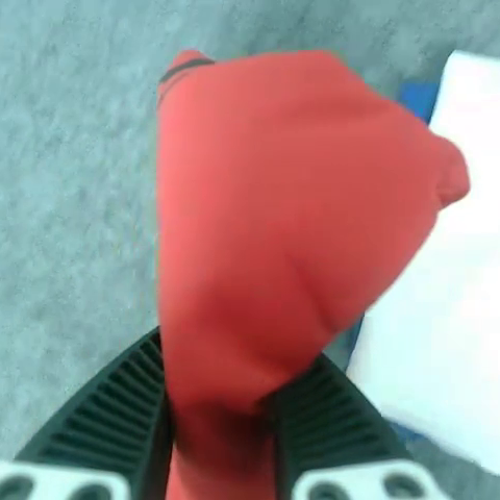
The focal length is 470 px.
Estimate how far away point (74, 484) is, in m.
0.072
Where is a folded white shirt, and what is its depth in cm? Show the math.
Pixel: (488, 271)
Edge pixels: (464, 54), (464, 456)
Size in pixels = 456 − 54 = 402 px
Physical size ≈ 18.9 cm
Distance = focal length × physical size ÷ size in pixels = 470 × 18.9 ÷ 402 = 22.1 cm
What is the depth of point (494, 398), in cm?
21.2
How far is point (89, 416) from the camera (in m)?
0.092
